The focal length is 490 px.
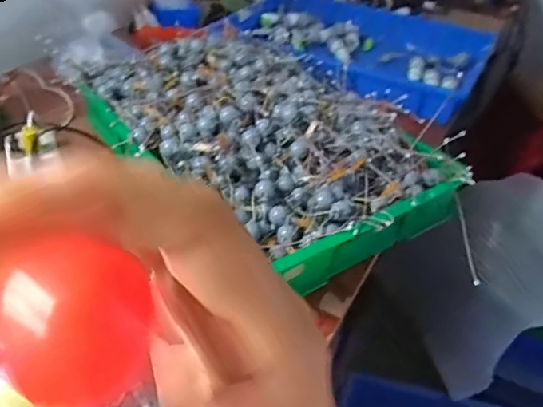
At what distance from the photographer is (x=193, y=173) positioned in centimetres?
66.9

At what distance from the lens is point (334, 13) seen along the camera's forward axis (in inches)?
60.47

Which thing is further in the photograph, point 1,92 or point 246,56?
point 1,92

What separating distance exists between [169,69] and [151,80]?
0.041 m

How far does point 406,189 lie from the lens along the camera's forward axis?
68.3 centimetres

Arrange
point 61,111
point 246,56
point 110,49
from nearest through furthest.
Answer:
point 246,56 < point 61,111 < point 110,49

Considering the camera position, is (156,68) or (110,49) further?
(110,49)

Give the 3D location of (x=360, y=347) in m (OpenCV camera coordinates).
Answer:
(0.270, 0.438, 1.503)

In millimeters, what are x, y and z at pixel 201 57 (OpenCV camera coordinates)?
(-125, -261, 874)

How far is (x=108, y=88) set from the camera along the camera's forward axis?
0.851 meters

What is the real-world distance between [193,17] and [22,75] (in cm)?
48.1

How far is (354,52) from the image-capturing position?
1.422 meters

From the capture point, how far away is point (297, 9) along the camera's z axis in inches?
61.94

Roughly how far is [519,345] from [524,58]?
1.839 metres

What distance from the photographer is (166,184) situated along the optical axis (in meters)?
0.096

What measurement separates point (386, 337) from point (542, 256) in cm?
48.2

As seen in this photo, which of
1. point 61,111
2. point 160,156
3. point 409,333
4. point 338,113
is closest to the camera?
point 160,156

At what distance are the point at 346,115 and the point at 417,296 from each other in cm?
58.3

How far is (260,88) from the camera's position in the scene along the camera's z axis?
0.785 meters

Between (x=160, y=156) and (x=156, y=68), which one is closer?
(x=160, y=156)

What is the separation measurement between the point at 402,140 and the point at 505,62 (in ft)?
7.003

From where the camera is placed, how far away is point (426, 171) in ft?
2.382

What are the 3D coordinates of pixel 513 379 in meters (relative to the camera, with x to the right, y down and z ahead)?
(0.522, 0.381, 1.083)
